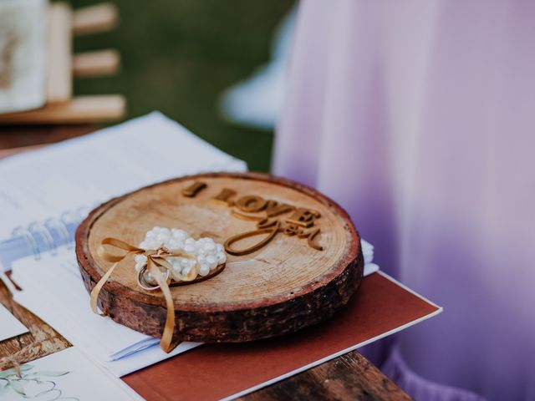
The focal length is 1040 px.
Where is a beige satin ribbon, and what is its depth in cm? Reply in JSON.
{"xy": [154, 270], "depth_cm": 64.9}
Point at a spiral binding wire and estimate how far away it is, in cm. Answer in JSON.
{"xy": [49, 232], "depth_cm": 78.8}
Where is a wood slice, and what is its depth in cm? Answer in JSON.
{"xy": [244, 278], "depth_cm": 67.4}
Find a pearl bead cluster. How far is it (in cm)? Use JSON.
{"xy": [185, 246], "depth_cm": 67.4}
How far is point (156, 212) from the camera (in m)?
0.76
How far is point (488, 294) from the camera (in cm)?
81.8
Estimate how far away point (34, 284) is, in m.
0.73
